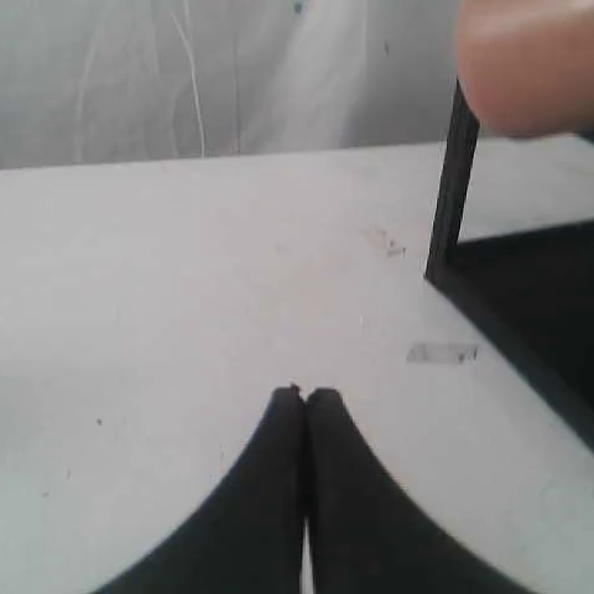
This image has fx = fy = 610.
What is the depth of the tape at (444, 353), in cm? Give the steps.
Physical span ~ 4.7 cm
Edge pixels: (408, 352), (478, 352)
Apparent span = 478 - 408 = 70 px
Distance from the camera = focal length * physical span / apparent span = 610 * 4.7 / 70 = 41.0 cm
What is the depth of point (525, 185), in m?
0.705
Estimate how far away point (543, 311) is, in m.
0.438
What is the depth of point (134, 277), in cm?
49.3
